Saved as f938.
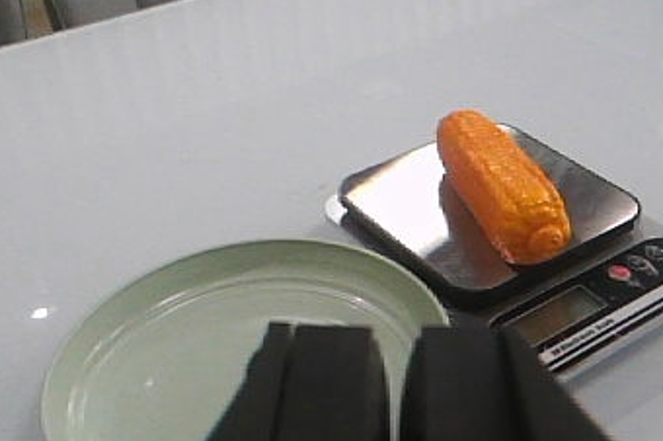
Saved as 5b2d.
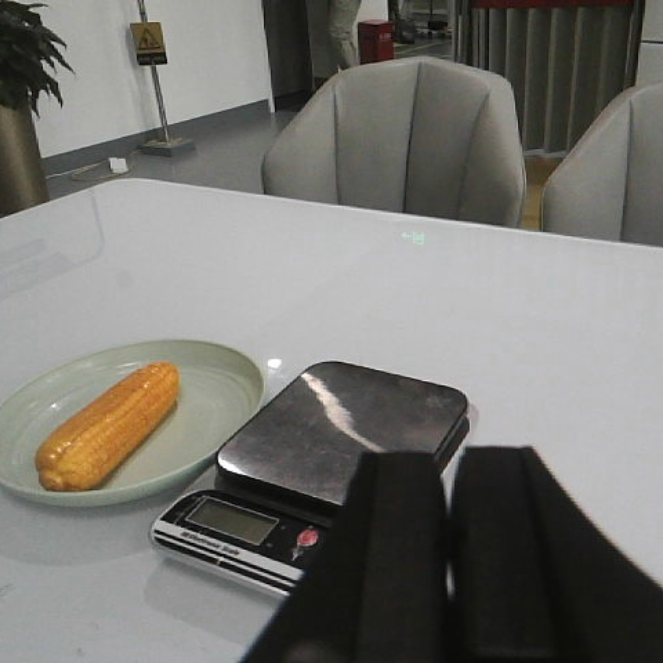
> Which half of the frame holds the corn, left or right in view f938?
Right.
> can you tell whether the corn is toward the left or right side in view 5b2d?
Left.
